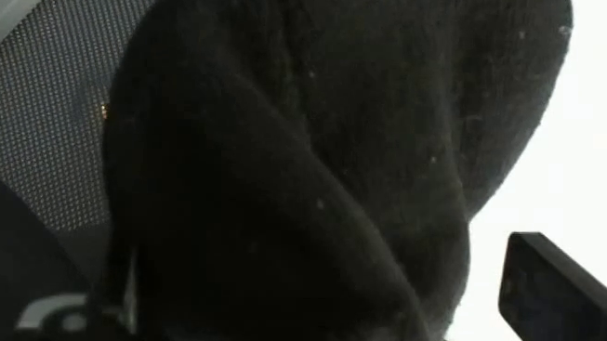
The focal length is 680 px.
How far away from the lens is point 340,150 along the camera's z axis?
0.16 meters

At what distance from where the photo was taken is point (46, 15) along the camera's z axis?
0.39 metres

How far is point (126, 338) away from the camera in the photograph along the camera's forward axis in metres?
0.11

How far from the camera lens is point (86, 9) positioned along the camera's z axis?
39.8 cm

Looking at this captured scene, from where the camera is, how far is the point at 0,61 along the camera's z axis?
0.38 m
